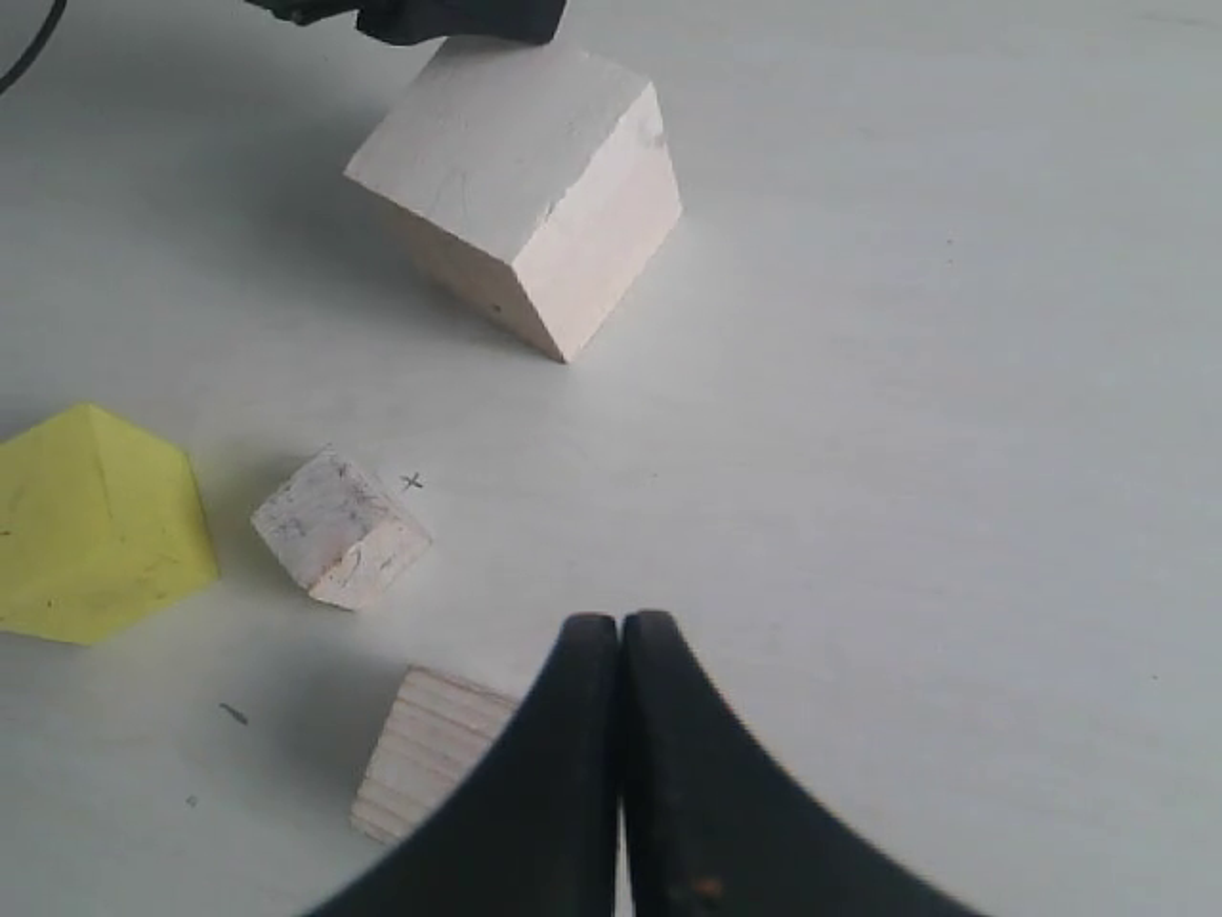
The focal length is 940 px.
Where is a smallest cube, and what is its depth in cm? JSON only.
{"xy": [333, 526], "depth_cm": 32.6}
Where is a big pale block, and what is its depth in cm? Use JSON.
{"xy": [520, 161], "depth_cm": 31.9}
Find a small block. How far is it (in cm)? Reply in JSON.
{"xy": [443, 725], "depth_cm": 28.6}
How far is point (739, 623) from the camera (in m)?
0.325
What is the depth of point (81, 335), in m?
0.432
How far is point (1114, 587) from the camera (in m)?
0.305
